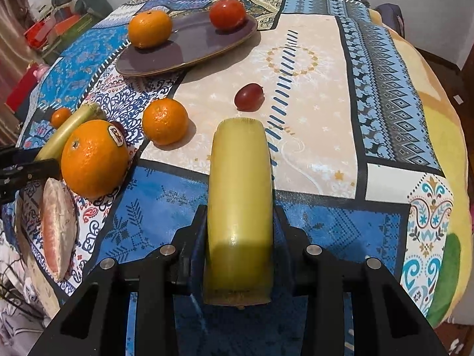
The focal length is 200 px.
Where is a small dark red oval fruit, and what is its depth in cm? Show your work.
Position in the image: (248, 99)
Endpoints: (234, 97), (264, 97)
Size in the image = 264 - 234 = 30 px
Physical size ≈ 2.5 cm
Distance from the camera = focal length × physical size / size in the image = 200 × 2.5 / 30 = 16.7 cm
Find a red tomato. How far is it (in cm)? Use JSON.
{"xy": [228, 12], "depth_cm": 20.7}
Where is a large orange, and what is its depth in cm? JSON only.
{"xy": [95, 159], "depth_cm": 11.5}
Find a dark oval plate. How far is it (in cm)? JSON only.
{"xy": [193, 41], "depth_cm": 23.6}
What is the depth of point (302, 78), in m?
0.177
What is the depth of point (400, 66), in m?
0.168
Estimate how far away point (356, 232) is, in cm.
10.6
